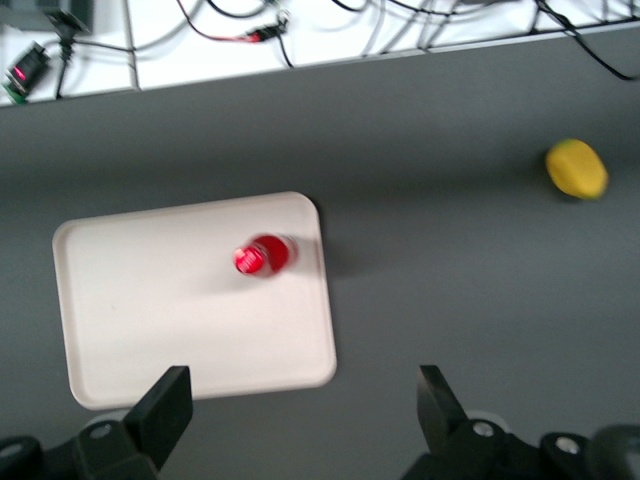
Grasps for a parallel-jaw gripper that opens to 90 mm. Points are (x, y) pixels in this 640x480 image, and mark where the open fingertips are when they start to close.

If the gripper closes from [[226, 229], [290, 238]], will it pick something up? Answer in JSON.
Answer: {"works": false, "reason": "slips"}

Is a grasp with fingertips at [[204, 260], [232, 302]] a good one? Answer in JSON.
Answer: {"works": false, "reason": "misses"}

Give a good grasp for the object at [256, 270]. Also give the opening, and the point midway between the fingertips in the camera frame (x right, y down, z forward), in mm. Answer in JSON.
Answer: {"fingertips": [[247, 236], [277, 276]], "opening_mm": 50, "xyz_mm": [-63, 16, 388]}

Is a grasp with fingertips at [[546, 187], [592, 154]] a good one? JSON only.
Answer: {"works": true}

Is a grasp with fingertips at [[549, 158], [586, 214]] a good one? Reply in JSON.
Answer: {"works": false, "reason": "finger_hits_object"}

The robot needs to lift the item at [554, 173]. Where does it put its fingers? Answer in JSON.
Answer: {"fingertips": [[553, 144], [590, 200]]}

